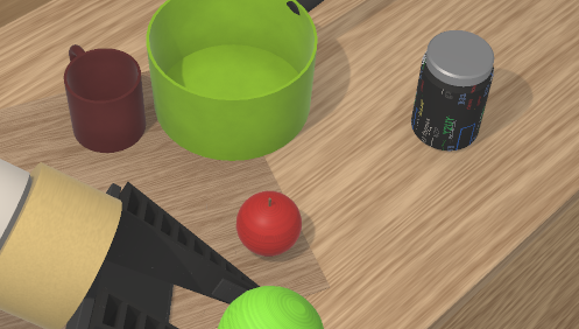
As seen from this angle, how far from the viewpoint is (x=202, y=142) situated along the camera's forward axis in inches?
42.56

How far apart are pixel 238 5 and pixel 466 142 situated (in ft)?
0.934

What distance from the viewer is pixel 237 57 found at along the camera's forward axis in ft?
3.876

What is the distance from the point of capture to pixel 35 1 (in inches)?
64.21

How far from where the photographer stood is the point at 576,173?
1103 mm

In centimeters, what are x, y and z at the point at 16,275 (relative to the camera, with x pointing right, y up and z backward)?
(-12.9, -5.3, -52.2)

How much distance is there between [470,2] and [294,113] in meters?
0.308

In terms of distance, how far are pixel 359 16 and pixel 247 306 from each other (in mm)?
712

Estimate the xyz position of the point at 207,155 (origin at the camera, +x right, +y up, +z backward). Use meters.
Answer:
(-0.082, 0.009, -1.095)

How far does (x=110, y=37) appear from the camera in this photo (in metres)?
1.200

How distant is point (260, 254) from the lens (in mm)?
1007

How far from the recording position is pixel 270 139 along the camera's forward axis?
3.562ft

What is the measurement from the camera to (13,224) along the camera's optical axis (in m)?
0.527

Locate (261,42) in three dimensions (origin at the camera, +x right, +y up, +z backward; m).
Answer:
(-0.031, 0.134, -1.184)

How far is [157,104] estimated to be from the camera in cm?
109.7

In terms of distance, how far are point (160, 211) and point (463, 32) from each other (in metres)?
0.540
